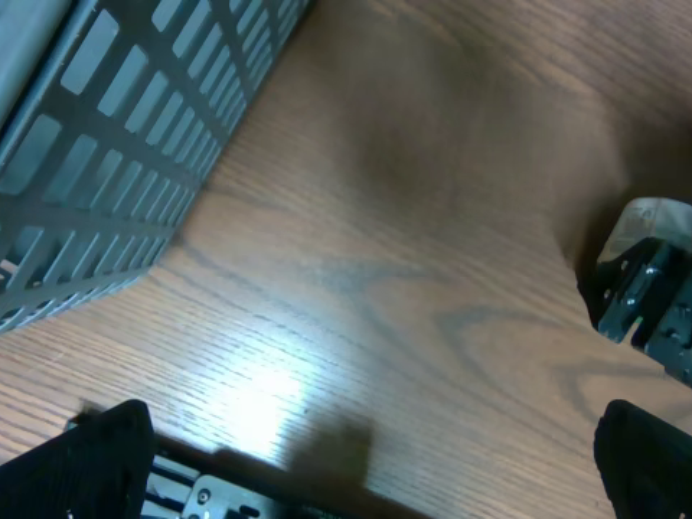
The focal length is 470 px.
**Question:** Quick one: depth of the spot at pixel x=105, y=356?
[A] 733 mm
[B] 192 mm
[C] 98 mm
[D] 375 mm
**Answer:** D

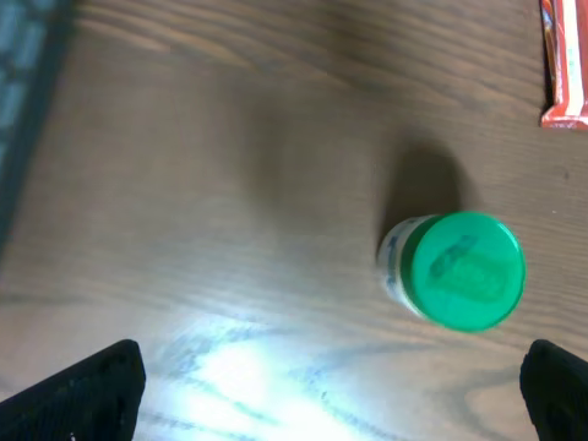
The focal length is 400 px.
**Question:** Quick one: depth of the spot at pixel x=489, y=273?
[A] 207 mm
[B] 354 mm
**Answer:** A

